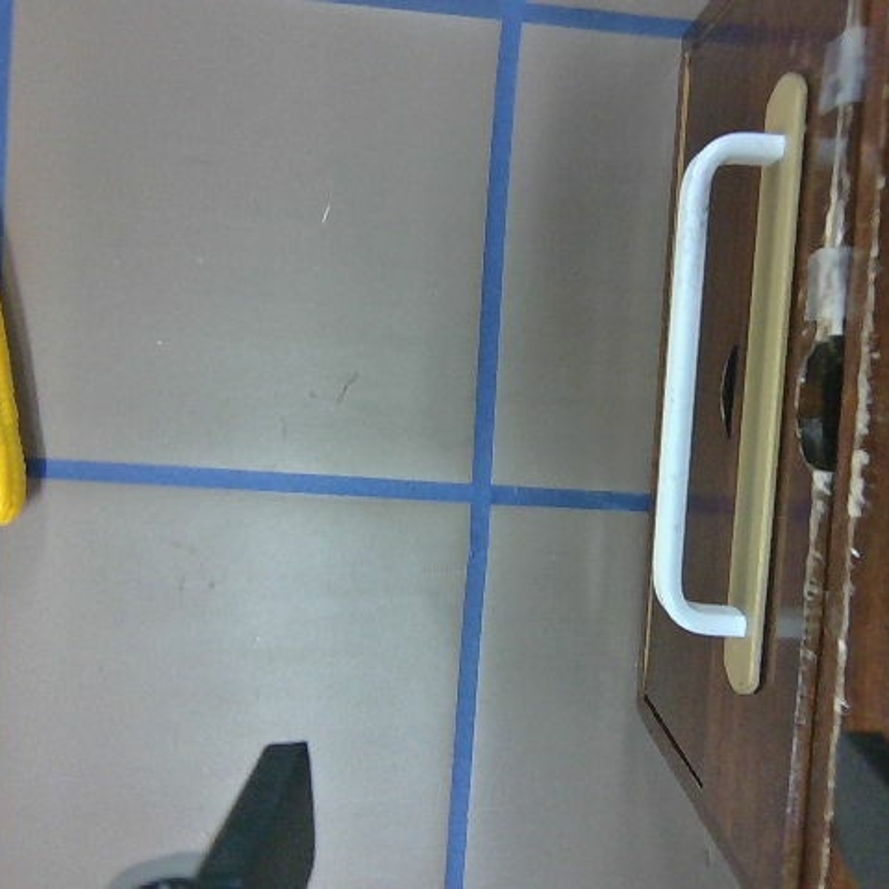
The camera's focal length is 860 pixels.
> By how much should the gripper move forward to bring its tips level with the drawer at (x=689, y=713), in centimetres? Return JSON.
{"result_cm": 20}
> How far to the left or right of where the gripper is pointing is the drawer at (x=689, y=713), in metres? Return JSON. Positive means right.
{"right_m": 0.07}
